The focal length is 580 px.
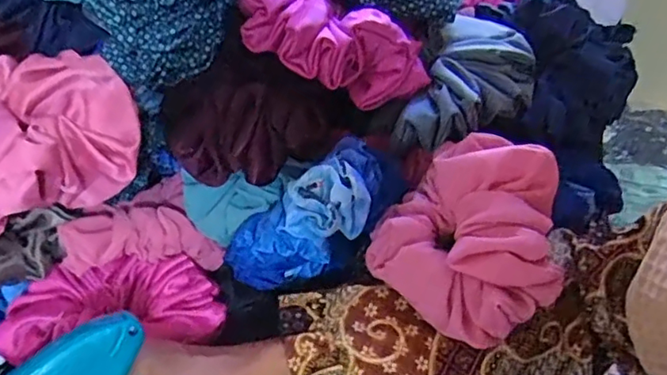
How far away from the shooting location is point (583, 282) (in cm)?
33.3

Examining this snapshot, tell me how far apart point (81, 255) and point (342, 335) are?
0.18 meters

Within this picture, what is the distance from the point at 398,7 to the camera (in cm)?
39.0

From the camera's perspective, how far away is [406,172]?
0.40 meters

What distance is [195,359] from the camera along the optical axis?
12.53 inches

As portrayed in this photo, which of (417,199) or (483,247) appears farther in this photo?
(417,199)

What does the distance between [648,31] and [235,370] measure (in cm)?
63.6

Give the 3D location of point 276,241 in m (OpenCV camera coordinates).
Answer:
(-0.034, 0.033, 0.353)

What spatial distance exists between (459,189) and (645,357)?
0.14 meters

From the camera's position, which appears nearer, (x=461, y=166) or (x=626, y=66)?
(x=461, y=166)

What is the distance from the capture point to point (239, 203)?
0.38m

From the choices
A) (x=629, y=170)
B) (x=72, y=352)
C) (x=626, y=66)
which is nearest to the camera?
(x=72, y=352)

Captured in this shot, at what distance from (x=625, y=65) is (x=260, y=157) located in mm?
324

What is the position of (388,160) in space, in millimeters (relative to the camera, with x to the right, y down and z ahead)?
(38, -19, 400)

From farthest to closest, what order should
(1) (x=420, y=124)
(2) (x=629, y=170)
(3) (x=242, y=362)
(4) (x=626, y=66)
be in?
(2) (x=629, y=170), (4) (x=626, y=66), (1) (x=420, y=124), (3) (x=242, y=362)

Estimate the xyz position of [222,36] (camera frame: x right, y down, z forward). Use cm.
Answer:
(-7.2, -9.8, 37.6)

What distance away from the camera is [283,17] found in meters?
0.36

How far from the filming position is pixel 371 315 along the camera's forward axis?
0.35 metres

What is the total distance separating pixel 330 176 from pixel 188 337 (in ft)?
0.47

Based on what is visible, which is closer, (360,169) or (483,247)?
(483,247)

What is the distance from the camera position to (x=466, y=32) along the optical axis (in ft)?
1.35

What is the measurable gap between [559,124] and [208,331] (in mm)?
287

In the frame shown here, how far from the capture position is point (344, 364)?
0.33 m
